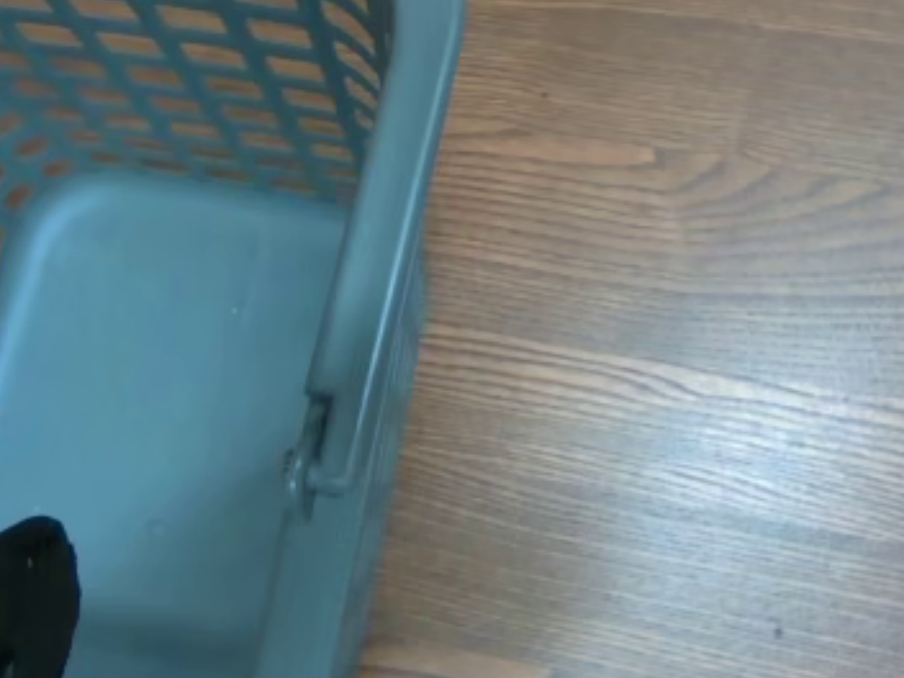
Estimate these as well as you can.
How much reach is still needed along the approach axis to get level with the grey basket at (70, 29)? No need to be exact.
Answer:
Approx. 10 inches.
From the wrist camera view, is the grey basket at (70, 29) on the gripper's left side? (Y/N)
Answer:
Y.
